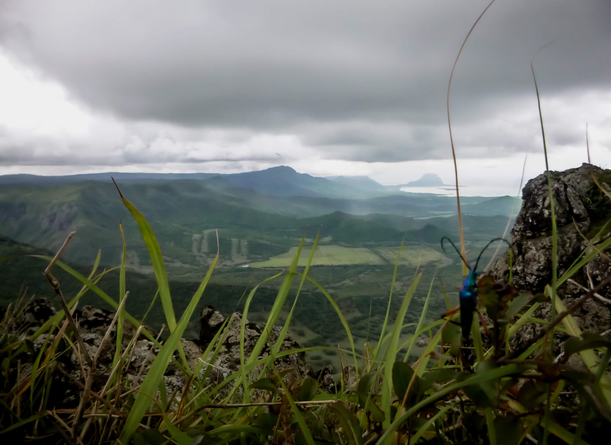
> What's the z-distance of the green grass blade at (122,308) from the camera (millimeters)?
Around 334 mm.
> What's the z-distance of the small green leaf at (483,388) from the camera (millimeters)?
Around 176 mm.
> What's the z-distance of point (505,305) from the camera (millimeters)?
Around 182 mm.
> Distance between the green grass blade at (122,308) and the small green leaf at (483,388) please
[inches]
Around 11.4 in.
